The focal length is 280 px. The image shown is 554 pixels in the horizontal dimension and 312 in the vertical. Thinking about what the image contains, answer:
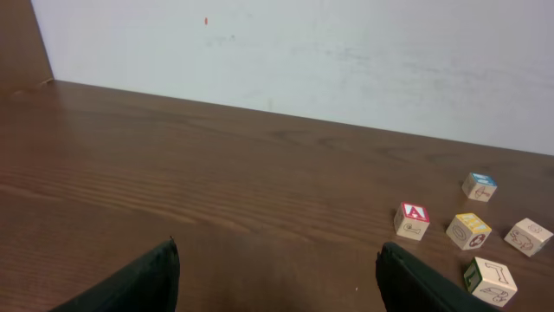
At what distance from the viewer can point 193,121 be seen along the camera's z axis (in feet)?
1.75

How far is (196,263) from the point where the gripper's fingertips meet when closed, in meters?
0.21

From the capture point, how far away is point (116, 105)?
1.817 feet

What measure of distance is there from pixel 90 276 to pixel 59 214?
0.335 ft

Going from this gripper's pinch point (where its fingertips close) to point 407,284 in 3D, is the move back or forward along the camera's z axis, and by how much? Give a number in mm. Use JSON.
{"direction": "back", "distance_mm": 19}

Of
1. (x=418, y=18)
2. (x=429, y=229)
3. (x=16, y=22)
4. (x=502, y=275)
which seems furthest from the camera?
(x=16, y=22)

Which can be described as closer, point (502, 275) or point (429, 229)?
point (502, 275)

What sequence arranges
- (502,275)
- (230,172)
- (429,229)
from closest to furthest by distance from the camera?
(502,275), (429,229), (230,172)

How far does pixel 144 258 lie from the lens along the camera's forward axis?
0.08 m

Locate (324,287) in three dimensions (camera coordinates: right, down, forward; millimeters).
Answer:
(44, 126, 271)

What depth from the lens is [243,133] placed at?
514mm

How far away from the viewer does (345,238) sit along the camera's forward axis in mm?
327

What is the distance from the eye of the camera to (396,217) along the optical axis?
1.148ft

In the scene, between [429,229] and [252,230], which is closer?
[252,230]

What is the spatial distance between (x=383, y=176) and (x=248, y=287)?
11.25 inches

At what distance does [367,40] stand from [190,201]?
42.1cm

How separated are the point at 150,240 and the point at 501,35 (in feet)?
2.11

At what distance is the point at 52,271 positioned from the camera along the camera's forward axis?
9.90 inches

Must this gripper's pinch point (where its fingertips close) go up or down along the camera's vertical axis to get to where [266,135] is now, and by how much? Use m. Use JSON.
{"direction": "up", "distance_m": 0.073}

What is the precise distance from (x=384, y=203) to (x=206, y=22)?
1.484ft

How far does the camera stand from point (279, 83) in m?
0.58

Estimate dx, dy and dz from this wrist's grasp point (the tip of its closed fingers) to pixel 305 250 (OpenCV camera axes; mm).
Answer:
(31, 68, 212)

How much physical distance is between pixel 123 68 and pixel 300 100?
15.27 inches

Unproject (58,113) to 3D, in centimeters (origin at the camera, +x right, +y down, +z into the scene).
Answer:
(-39.8, -7.9, 50.2)

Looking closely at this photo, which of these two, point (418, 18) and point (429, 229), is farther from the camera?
point (418, 18)

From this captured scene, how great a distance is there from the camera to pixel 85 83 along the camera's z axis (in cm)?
62.6

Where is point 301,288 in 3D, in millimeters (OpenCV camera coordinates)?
(22, 125, 267)
